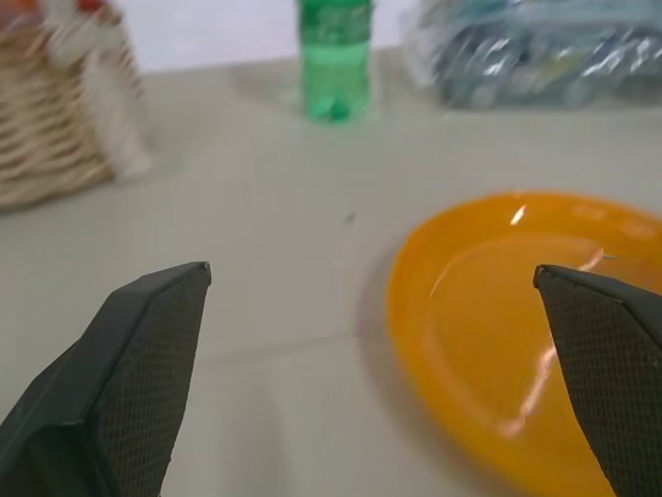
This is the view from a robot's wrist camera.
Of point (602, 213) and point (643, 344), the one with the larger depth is point (602, 213).
